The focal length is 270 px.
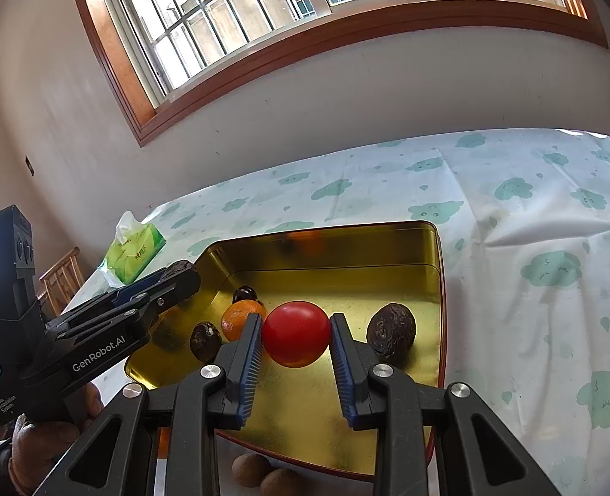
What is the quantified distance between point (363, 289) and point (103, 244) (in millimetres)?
1959

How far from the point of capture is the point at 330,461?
123 millimetres

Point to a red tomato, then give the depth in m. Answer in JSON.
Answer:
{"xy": [295, 334], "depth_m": 0.104}

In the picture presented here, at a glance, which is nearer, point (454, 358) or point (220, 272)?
point (454, 358)

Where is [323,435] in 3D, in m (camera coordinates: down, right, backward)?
(0.120, 0.013, -0.138)

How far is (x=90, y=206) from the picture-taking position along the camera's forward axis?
4.056ft

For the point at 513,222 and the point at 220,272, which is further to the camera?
the point at 220,272

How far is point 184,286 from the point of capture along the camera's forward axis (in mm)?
174

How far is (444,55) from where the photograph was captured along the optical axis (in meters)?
0.392

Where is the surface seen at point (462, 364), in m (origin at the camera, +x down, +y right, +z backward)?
(0.075, 0.103, -0.138)

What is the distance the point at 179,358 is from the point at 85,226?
1.937 meters

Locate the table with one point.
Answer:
(533,219)

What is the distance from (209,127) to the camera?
696 mm

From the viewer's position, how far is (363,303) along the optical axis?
215mm

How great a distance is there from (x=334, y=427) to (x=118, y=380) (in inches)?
10.26

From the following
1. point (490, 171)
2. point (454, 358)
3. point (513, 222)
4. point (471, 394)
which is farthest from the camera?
point (490, 171)

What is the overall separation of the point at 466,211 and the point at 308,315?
22.2 centimetres

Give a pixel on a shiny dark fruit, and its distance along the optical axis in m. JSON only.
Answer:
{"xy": [245, 294], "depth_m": 0.242}

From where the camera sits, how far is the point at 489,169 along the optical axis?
295 millimetres

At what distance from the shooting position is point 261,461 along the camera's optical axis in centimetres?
12.0
